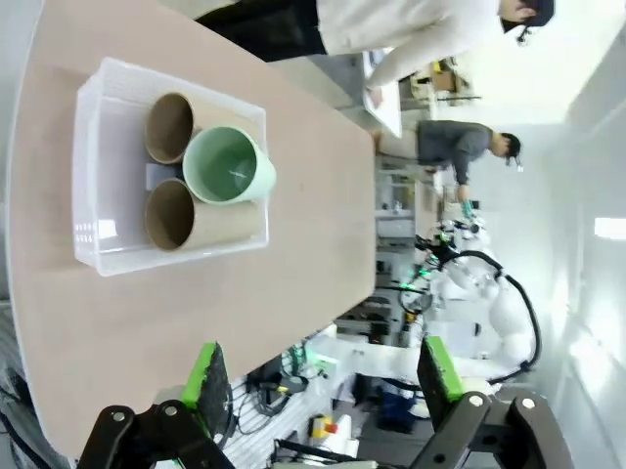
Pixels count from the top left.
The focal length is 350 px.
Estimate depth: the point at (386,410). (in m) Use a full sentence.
The range from the camera to the point at (386,410) is 3.02 meters.

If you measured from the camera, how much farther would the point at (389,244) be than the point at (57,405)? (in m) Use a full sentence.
The point at (389,244) sits deeper in the scene than the point at (57,405), by 2.93 meters.

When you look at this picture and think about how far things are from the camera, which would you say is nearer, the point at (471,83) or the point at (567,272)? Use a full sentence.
Of the point at (567,272) and the point at (471,83), the one nearer the lens is the point at (567,272).

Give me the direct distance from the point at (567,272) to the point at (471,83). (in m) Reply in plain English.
Straight-line distance, the point at (567,272) to the point at (471,83): 2.51 meters.

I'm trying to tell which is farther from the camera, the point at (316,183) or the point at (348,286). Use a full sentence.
Seen from the camera, of the point at (316,183) and the point at (348,286) the further one is the point at (348,286).

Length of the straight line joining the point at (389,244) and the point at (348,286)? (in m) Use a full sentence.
A straight line from the point at (389,244) to the point at (348,286) would be 2.25 meters long.

